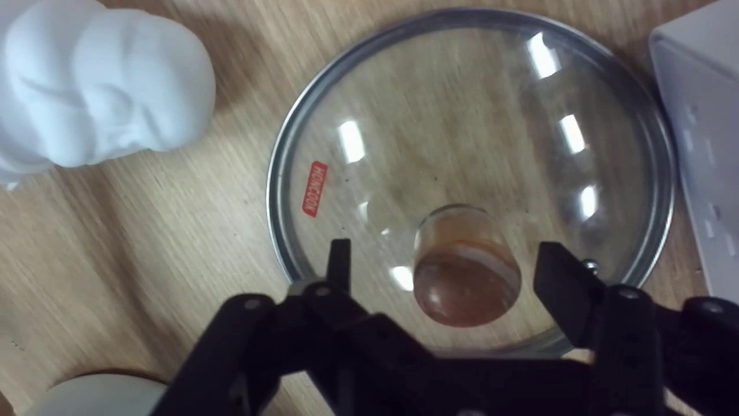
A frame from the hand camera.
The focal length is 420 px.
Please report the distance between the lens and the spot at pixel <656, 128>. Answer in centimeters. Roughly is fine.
Depth: 17 cm.
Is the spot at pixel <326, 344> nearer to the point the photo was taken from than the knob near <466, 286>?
yep
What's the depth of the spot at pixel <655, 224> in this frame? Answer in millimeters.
190 mm, roughly.
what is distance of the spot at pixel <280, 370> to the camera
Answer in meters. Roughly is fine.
0.12 m, roughly.
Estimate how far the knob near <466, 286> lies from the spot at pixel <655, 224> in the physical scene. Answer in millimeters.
About 105 mm apart.
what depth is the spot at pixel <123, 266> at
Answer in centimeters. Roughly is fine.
The depth is 24 cm.
